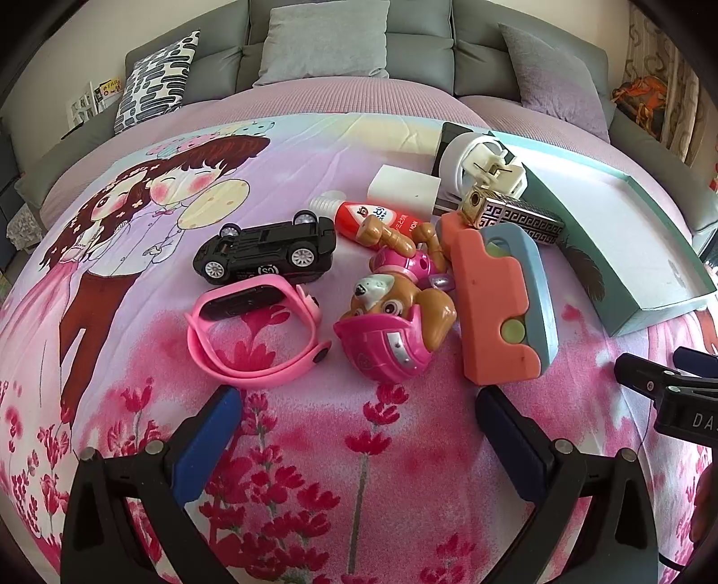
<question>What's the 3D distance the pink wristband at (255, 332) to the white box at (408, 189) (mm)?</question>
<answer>121 mm</answer>
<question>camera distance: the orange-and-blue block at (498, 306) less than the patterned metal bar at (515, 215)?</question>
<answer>Yes</answer>
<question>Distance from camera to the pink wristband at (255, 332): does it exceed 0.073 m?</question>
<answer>Yes</answer>
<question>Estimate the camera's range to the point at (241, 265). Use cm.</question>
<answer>11.7 cm</answer>
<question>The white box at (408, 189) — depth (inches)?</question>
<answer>6.2 in</answer>
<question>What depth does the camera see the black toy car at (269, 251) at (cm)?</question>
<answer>12.1 cm</answer>
